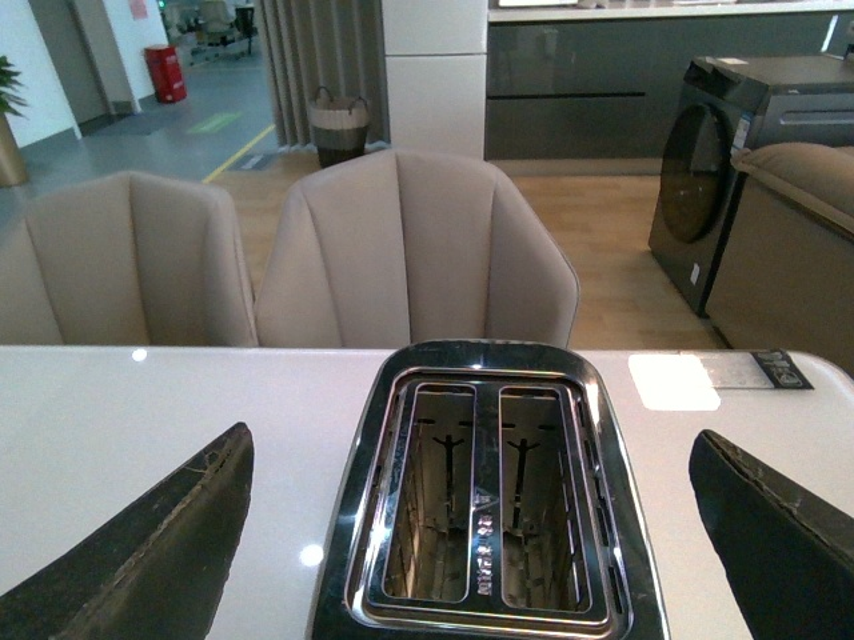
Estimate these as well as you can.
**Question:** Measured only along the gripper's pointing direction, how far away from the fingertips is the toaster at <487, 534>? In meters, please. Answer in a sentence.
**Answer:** The toaster at <487, 534> lies ahead of the gripper tips, along the gripper axis, by 0.093 m.

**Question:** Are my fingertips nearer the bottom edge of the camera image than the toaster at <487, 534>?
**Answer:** No.

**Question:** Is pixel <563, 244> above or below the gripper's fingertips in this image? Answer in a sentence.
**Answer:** Pixel <563, 244> appears above the gripper's fingertips in the image.

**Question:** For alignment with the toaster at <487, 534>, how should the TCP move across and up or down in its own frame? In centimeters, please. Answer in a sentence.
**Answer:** The in-plane displacement from the gripper axis to the toaster at <487, 534> amounts to 2.1 cm right and 14.3 cm down.

